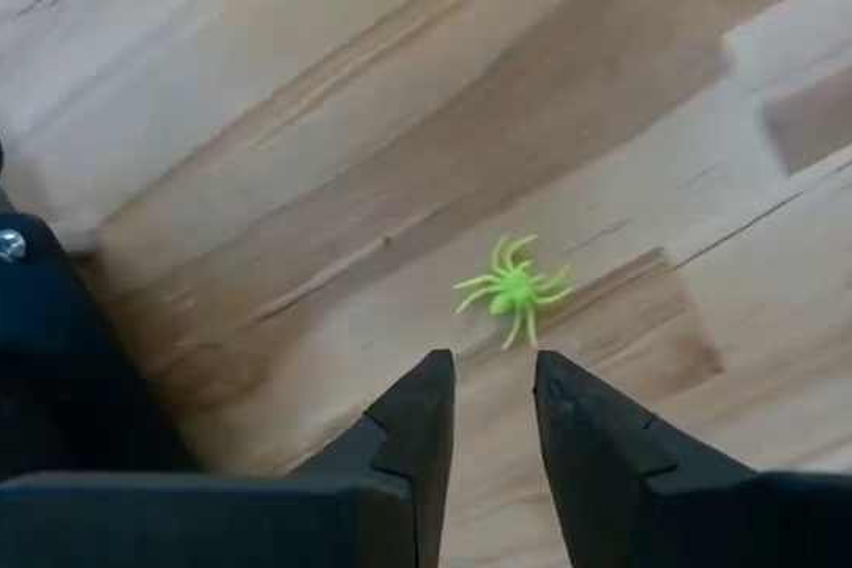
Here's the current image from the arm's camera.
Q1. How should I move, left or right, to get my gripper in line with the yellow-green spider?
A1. Right.

